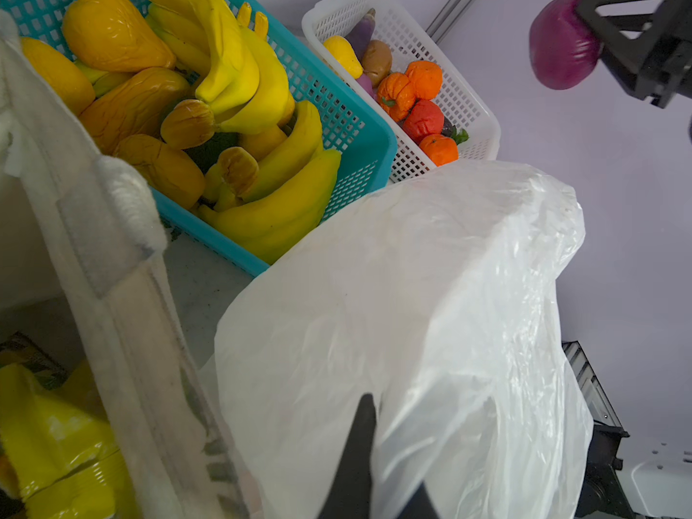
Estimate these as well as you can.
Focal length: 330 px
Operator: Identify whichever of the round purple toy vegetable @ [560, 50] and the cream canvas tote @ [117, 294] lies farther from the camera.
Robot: the round purple toy vegetable
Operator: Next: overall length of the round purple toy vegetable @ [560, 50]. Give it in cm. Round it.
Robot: Around 7 centimetres, longest side.
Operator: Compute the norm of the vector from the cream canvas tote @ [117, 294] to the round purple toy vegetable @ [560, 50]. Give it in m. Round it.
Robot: They're about 0.36 metres apart.
